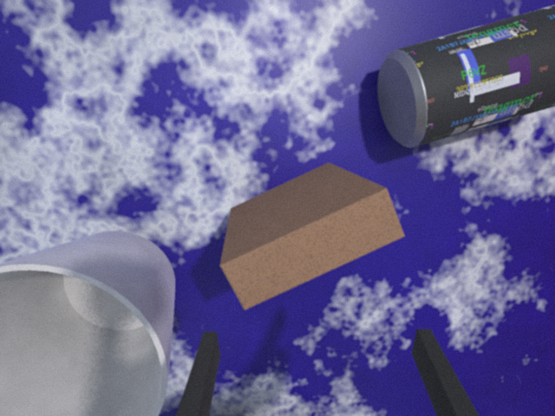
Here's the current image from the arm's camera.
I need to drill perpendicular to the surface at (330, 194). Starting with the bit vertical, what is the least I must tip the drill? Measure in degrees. 90 degrees.
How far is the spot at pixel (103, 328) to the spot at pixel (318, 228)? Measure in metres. 0.227 m.
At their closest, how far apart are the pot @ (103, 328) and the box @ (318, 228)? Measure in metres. 0.048 m.
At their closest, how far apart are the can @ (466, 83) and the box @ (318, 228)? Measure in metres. 0.048 m.
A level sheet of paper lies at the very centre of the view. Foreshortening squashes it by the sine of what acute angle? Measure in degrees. 76 degrees.
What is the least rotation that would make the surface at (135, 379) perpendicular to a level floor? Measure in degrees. 9 degrees.
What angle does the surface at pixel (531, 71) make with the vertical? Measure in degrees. 85 degrees.
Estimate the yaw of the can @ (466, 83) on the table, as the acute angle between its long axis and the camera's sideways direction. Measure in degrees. 15 degrees.
